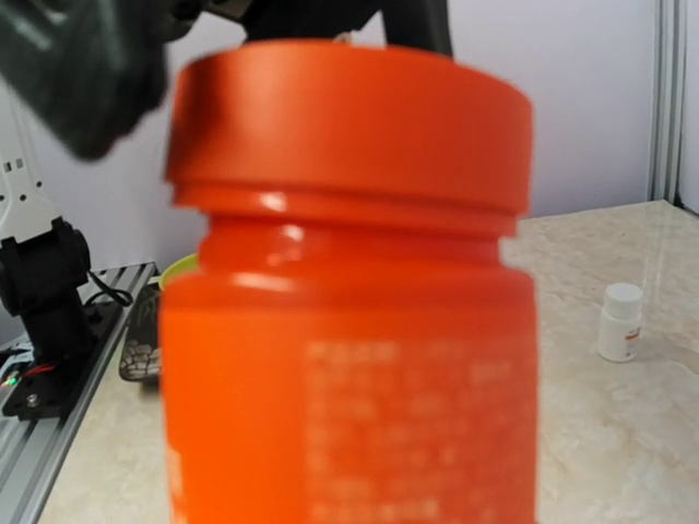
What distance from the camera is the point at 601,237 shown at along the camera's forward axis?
2.074 ft

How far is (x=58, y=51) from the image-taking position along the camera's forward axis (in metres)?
0.055

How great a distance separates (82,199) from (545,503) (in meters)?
0.658

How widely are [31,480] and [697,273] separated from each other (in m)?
0.647

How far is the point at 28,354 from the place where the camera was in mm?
554

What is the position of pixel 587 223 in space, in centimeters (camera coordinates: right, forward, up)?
(30.9, 67.6, 5.0)

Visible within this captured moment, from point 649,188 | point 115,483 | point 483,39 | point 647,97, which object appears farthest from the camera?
point 649,188

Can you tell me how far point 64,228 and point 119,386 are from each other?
0.156 meters

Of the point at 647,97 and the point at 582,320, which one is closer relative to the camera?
the point at 582,320

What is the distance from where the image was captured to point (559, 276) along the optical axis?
562 millimetres

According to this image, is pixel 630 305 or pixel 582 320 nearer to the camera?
pixel 630 305

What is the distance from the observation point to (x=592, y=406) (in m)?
0.383

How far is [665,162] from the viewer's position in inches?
28.32

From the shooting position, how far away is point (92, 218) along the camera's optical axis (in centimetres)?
72.0

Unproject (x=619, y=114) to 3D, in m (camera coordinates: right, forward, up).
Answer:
(0.381, 0.710, 0.205)

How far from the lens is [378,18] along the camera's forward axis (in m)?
0.635

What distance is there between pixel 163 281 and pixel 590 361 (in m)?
0.405

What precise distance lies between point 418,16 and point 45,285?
471 mm

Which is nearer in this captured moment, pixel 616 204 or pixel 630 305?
pixel 630 305

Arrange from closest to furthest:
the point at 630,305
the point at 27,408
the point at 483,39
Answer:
the point at 630,305, the point at 27,408, the point at 483,39

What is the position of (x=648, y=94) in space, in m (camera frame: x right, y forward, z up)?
(0.425, 0.703, 0.234)

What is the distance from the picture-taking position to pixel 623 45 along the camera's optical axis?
675 millimetres

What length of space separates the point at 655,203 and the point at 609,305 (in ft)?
1.261
